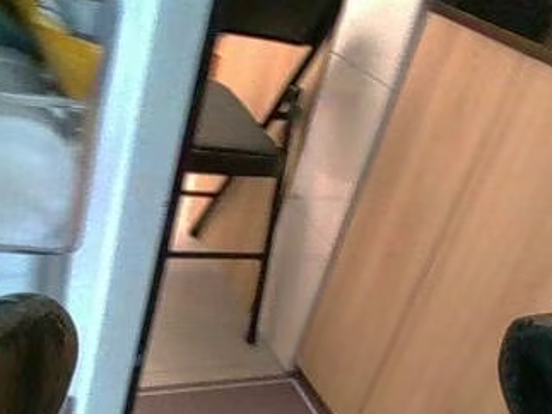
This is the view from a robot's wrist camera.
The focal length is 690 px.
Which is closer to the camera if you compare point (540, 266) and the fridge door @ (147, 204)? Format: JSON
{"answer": "fridge door @ (147, 204)"}
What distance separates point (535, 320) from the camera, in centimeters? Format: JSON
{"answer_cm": 10.1}
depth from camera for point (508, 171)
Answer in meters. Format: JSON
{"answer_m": 1.013}
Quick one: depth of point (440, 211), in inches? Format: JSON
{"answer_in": 44.7}
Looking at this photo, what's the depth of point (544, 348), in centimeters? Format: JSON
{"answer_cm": 9.3}
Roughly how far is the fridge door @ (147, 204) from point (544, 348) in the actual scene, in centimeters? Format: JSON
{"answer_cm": 18.6}
